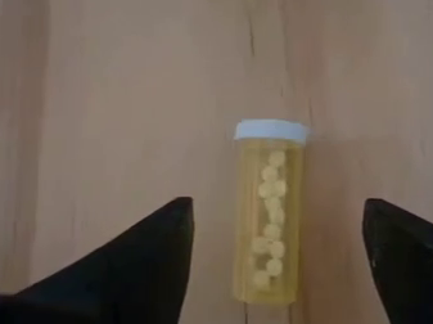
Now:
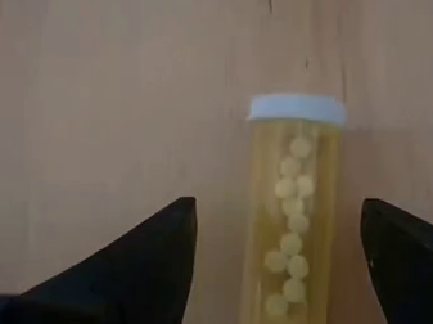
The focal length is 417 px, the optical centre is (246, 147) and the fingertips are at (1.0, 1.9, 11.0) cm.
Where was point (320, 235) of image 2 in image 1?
[291, 225]
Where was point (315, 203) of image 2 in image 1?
[287, 201]
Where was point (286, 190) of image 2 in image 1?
[267, 191]
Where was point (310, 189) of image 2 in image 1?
[284, 191]
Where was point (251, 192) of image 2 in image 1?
[238, 194]
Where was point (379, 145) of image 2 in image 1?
[342, 155]
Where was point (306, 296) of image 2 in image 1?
[283, 271]
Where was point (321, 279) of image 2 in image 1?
[293, 257]
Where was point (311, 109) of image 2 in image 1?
[282, 131]
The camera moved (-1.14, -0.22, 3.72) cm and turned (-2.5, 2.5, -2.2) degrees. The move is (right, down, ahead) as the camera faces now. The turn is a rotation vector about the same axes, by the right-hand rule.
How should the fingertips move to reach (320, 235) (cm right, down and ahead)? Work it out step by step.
Match in image 1: (291, 225)
Lens distortion: small
With the camera's turn undone = (291, 225) rotated by (2.5, -2.5, 2.2) degrees = (270, 207)
Shift in x = 270 - 320 = -50 px
Pixels from centre = 270 - 246 = 24 px
Depth = (focal length * move right - pixels from centre * move ahead) / shift = (417 * (-1.14) - 24 * 3.72) / (-50) = (-475.38 - 89.28) / (-50) = -564.66 / (-50) = 11.3 cm
Right of the camera = (x - centre x) * depth / focal length = (320 - 246) * 11.3 / 417 = 2.0 cm
Down from the camera = (y - centre y) * depth / focal length = (235 - 147) * 11.3 / 417 = 2.4 cm
Offset = (right, down, depth) - fingertips = (2.0, 2.4, 11.3) - (1.0, 1.9, 11.0) = (1.0, 0.5, 0.3) cm
If I closed now, would that point be between the fingertips? yes
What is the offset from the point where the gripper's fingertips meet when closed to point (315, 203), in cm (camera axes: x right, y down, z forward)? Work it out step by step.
Match in image 1: (287, 201)
Lens distortion: small
With the camera's turn undone = (287, 201) rotated by (2.5, -2.5, 2.2) degrees = (267, 184)
Shift in x = 267 - 315 = -48 px
Pixels from centre = 267 - 246 = 21 px
Depth = (focal length * move right - pixels from centre * move ahead) / shift = (417 * (-1.14) - 21 * 3.72) / (-48) = (-475.38 - 78.12) / (-48) = -553.5 / (-48) = 11.5 cm
Right of the camera = (x - centre x) * depth / focal length = (315 - 246) * 11.5 / 417 = 1.9 cm
Down from the camera = (y - centre y) * depth / focal length = (203 - 147) * 11.5 / 417 = 1.5 cm
Offset = (right, down, depth) - fingertips = (1.9, 1.5, 11.5) - (1.0, 1.9, 11.0) = (0.9, -0.4, 0.5) cm
If I closed now, would that point be between the fingertips? maybe
